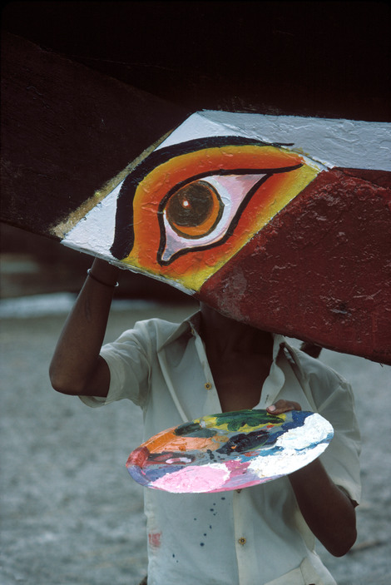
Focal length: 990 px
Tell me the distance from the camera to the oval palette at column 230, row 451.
160 centimeters.

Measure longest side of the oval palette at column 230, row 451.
33 centimeters.

